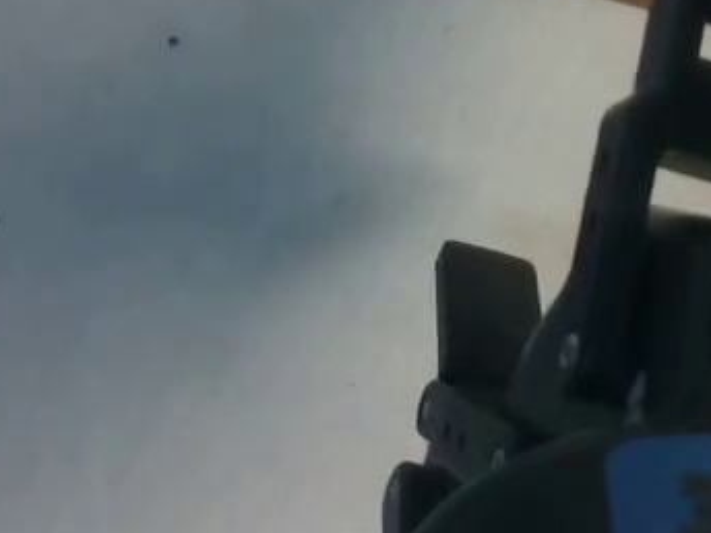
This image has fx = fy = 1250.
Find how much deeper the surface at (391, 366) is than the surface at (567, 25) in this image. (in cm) 6.9
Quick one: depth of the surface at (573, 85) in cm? 28.6
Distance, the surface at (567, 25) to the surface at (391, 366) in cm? 11.2
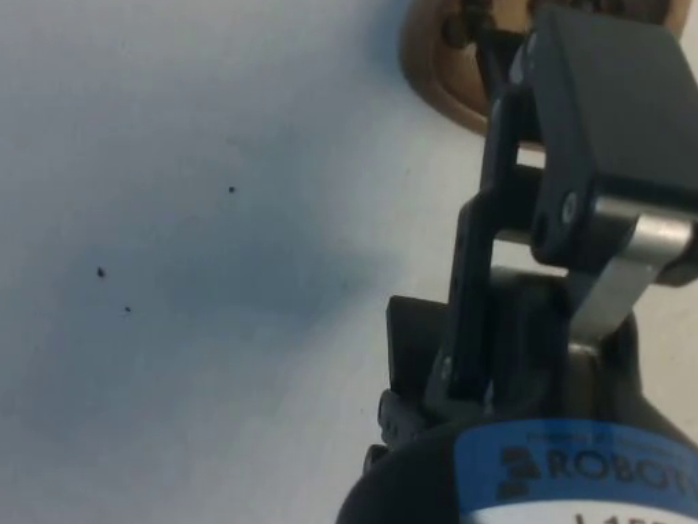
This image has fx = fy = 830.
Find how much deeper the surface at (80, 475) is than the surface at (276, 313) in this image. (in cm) 5.4
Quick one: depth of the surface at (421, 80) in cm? 24.2
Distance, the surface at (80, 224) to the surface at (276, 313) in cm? 7.7
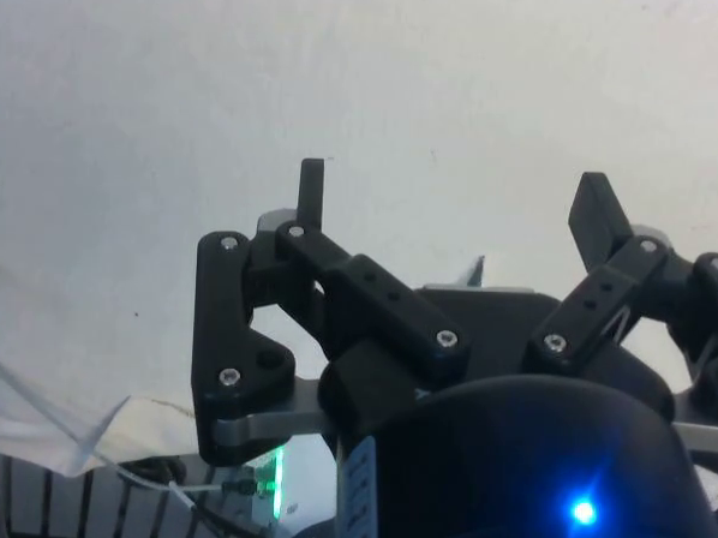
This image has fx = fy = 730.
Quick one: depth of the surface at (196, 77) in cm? 47.6
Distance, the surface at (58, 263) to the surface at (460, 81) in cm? 33.7
